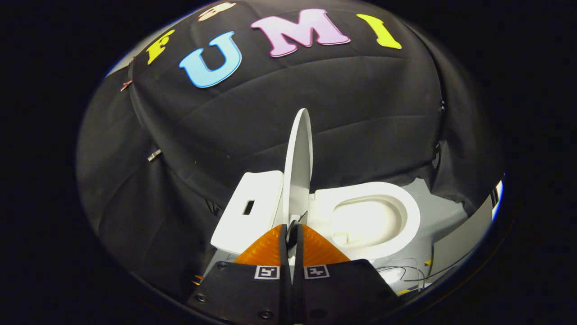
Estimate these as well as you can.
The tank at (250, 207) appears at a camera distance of forty-four centimetres.
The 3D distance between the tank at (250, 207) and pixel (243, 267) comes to forty centimetres.
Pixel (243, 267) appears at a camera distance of six centimetres.
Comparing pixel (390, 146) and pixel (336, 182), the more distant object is pixel (336, 182).
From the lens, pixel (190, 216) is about eighty-four centimetres away.
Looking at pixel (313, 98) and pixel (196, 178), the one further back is pixel (196, 178).
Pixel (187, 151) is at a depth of seventy-four centimetres.
